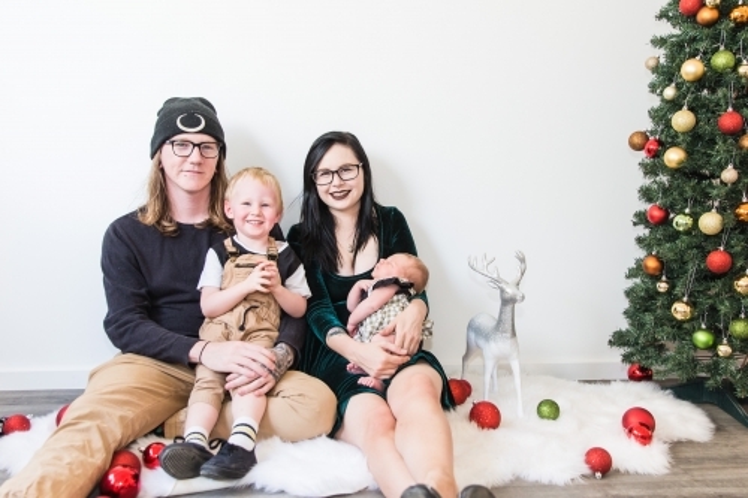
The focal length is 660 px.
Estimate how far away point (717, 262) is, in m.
2.26
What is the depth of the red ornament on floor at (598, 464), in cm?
192.8
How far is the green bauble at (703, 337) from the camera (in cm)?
235.0
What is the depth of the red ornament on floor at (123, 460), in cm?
182.5
